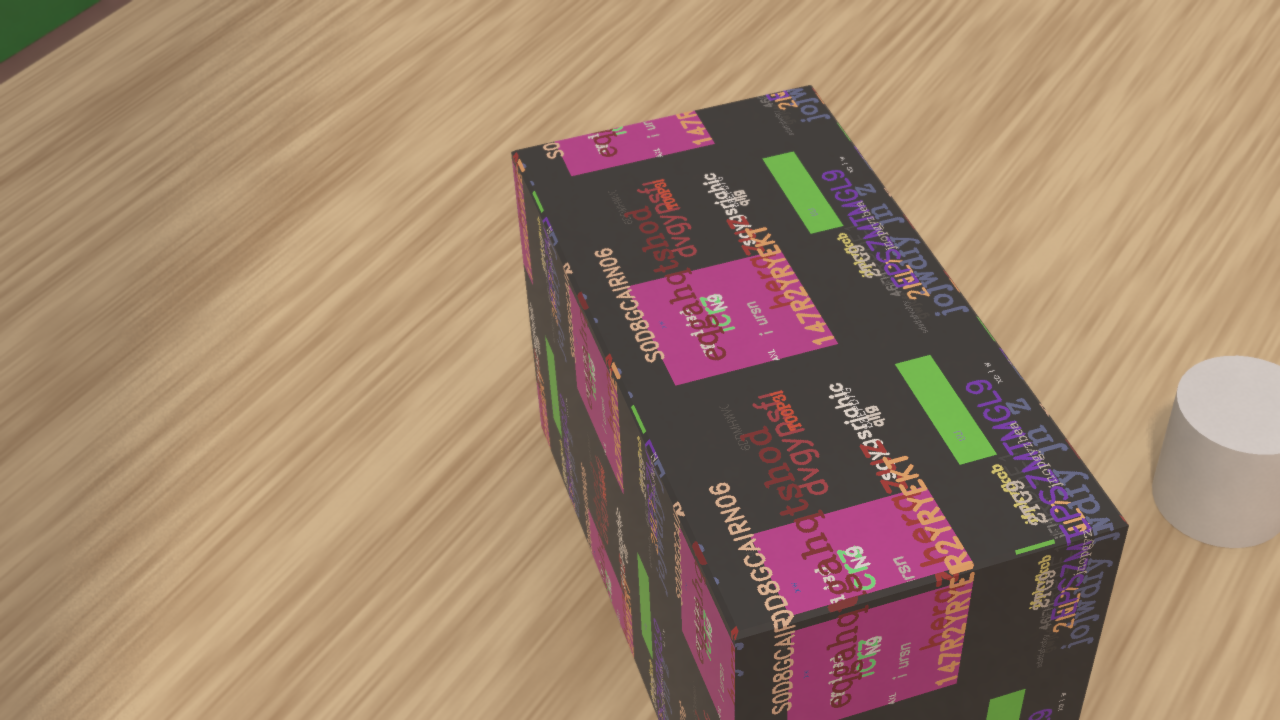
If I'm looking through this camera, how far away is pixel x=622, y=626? 32.7 cm
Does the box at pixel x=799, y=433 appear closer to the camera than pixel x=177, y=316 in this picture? yep
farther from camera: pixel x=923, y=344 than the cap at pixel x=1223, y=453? nope
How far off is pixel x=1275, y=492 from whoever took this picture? 32.7 cm
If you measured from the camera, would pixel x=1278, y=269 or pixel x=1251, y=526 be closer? pixel x=1251, y=526
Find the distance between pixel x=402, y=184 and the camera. 43.7 cm
